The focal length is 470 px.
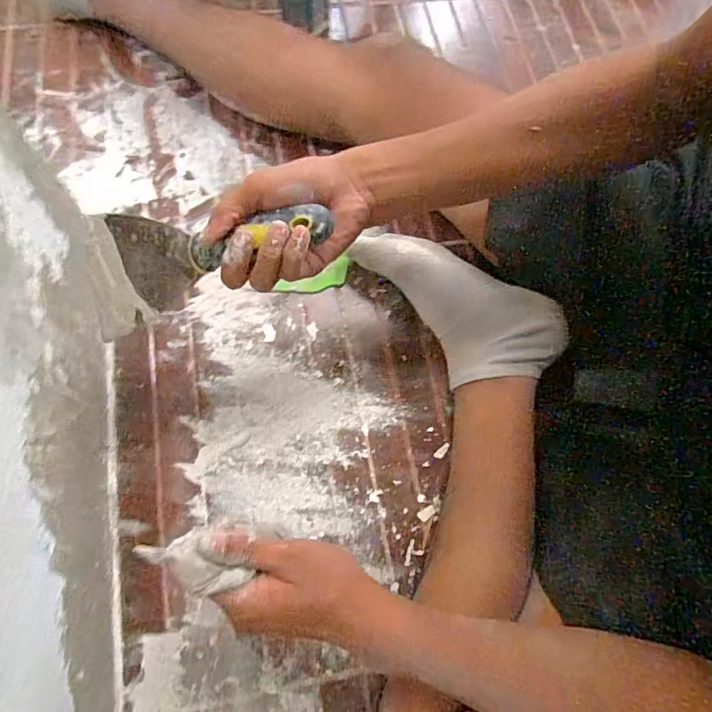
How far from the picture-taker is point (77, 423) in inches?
15.58

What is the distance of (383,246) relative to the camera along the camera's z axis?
468mm

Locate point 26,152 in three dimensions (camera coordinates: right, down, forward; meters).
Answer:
(-0.270, -0.167, 0.387)

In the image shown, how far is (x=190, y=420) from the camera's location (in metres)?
0.46

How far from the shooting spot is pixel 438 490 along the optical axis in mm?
455

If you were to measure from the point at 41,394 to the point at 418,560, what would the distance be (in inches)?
13.37

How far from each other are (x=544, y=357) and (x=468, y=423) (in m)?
0.10

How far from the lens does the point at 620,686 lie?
277mm

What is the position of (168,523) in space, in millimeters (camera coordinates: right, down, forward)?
(-171, 153, 432)

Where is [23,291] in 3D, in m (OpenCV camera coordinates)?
(-0.242, -0.047, 0.344)

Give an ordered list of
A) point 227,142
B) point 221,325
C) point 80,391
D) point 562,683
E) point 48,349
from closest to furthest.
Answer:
point 562,683
point 48,349
point 80,391
point 221,325
point 227,142

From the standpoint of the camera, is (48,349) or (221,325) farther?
(221,325)

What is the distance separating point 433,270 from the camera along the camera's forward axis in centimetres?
47.3

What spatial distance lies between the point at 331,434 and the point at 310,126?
14.34 inches

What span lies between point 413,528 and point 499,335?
7.84 inches

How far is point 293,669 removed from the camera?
1.327 ft

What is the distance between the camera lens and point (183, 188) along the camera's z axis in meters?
0.55

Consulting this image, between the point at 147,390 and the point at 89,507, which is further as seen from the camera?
the point at 147,390

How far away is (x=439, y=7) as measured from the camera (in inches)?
27.47

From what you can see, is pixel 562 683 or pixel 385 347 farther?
pixel 385 347

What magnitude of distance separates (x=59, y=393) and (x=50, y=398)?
15 millimetres

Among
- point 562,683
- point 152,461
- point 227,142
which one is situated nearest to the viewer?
point 562,683

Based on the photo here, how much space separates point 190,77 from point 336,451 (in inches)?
19.87
